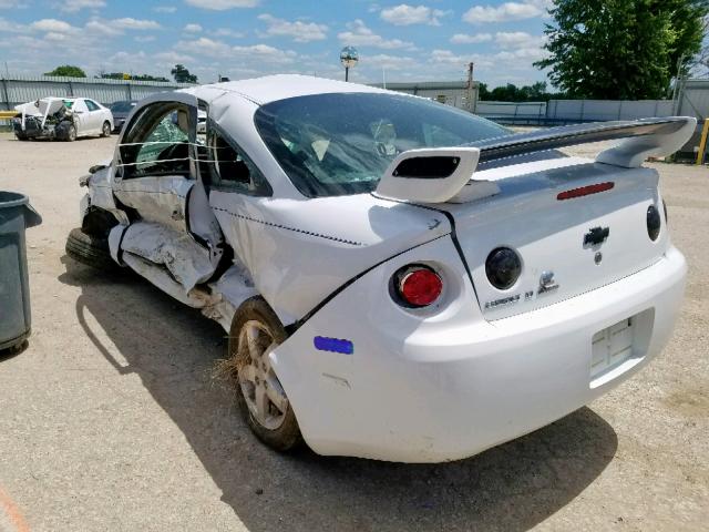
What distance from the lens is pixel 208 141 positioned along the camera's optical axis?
3148 millimetres

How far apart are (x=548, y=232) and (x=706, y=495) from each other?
1.32 metres

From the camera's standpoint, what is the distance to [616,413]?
10.00 feet

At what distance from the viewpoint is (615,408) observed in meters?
3.10

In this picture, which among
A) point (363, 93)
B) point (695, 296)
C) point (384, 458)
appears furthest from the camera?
point (695, 296)

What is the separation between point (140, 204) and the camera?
4125 millimetres

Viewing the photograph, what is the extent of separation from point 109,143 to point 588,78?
3054 centimetres

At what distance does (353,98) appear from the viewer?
316 centimetres

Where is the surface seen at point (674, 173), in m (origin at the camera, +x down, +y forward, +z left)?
(-2.13, 13.64, -7.37)

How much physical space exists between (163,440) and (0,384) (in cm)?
122

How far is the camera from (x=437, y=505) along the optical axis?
2.36 metres

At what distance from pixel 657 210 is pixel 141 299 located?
3.76 m

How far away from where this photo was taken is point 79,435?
9.29ft

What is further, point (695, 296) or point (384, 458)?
point (695, 296)

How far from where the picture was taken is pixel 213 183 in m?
3.16

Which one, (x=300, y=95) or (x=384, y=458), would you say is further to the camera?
(x=300, y=95)

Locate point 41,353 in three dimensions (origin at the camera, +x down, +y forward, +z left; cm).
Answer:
(55, 375, 198)

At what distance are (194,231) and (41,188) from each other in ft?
27.2

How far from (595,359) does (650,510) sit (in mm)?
675

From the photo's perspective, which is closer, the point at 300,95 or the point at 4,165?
the point at 300,95

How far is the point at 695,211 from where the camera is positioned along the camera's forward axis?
8.67 metres

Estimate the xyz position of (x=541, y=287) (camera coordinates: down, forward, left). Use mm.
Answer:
(76, 2086, -658)

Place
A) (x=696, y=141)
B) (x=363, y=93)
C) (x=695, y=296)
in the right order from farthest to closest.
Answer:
(x=696, y=141) → (x=695, y=296) → (x=363, y=93)
